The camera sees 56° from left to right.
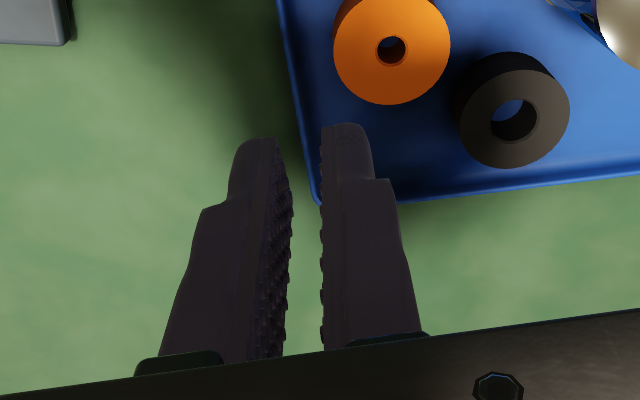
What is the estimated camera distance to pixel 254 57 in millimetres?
262

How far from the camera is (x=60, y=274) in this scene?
329mm

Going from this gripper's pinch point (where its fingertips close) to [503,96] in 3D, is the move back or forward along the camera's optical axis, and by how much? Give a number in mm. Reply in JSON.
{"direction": "forward", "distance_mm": 92}

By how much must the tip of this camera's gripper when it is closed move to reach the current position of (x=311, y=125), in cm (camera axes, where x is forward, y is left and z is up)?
(12.2, 0.1, 2.5)

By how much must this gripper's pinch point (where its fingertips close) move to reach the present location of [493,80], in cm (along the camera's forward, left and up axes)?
(8.9, -7.3, 3.9)

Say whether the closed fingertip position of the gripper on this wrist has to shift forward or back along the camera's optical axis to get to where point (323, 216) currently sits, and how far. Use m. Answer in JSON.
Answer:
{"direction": "back", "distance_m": 0.039}

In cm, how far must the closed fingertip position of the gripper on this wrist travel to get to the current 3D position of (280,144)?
13.5

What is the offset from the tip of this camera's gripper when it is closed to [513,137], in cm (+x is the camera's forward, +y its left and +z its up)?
(10.7, -8.7, 1.8)

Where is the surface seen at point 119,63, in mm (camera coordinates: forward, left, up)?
(263, 88, 60)

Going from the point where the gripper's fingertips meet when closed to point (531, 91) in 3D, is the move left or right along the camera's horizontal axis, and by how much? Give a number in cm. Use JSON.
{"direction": "right", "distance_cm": 9.0}

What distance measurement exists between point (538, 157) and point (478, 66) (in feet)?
0.156

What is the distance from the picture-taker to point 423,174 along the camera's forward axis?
0.290m

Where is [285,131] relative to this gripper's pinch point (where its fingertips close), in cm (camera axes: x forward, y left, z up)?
(12.9, 1.3, 2.3)

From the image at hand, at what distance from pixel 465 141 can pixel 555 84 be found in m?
0.042

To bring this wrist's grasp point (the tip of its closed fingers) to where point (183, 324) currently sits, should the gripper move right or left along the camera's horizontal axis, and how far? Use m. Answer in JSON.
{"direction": "left", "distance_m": 0.018}

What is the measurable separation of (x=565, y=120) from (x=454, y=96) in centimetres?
4.7

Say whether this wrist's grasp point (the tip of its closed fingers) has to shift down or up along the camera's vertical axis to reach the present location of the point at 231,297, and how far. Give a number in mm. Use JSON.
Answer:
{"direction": "down", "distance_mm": 25}

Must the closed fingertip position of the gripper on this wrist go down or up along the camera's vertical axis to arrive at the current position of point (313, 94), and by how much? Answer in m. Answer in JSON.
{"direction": "up", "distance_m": 0.038}

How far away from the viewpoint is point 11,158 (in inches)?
11.39

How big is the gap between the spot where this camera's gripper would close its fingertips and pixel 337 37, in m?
0.096
